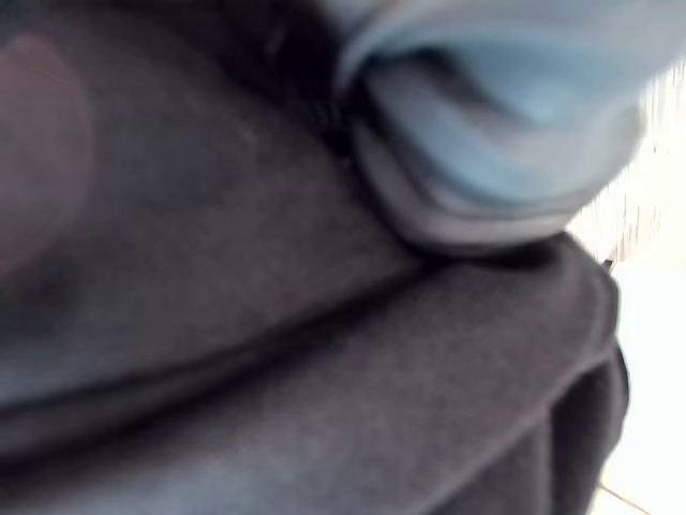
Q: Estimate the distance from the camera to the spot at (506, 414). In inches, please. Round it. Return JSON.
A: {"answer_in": 2}
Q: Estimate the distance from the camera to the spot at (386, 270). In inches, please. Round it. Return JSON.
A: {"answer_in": 3}
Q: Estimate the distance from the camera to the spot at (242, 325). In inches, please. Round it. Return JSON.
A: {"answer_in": 2}
